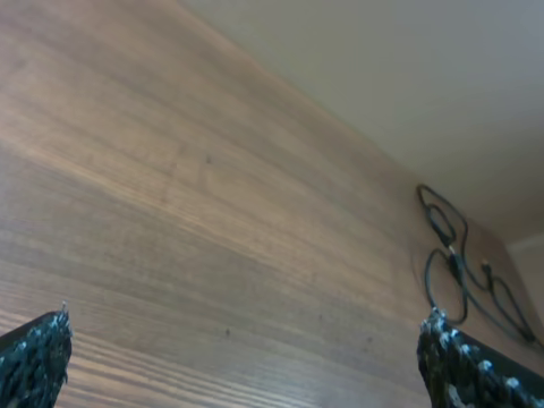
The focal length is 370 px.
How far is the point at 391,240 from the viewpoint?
611 millimetres

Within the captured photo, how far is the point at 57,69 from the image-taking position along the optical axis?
1.121 feet

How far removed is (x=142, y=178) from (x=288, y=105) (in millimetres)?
334

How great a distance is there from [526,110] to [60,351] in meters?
0.827

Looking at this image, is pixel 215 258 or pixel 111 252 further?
pixel 215 258

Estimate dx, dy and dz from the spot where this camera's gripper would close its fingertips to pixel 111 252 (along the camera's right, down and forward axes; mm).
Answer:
(-123, 5, 195)

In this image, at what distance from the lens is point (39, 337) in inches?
3.06

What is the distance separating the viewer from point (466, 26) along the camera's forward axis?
0.583 m

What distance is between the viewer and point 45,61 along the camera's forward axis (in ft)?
1.109

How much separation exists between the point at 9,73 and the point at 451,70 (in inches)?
25.19

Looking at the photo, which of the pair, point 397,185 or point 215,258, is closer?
point 215,258

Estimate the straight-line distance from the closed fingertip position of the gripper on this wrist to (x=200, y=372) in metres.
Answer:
0.226

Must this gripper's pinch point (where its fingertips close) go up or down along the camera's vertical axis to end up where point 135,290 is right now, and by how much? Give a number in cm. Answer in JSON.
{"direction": "down", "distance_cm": 3.5}

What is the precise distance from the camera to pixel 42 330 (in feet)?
0.260

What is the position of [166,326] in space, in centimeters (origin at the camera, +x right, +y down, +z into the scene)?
(-8.5, 9.9, 29.0)

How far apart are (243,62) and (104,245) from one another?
400 millimetres

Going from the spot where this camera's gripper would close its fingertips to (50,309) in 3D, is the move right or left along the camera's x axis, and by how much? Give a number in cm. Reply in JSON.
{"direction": "left", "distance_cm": 14.5}

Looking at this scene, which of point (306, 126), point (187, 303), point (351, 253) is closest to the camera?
point (187, 303)

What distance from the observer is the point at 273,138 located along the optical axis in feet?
1.739

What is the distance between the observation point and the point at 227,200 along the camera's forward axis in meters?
0.408

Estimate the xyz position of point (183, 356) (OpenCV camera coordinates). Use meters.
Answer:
(-0.071, 0.121, 0.287)

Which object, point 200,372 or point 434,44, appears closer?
point 200,372

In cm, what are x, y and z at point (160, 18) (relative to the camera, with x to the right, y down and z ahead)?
(-15.4, -25.6, 49.7)

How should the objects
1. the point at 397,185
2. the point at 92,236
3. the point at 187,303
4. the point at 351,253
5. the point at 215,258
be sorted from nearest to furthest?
1. the point at 92,236
2. the point at 187,303
3. the point at 215,258
4. the point at 351,253
5. the point at 397,185

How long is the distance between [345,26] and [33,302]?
1.842 ft

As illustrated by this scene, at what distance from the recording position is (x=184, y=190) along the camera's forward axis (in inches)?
14.64

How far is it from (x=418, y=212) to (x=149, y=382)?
2.051 ft
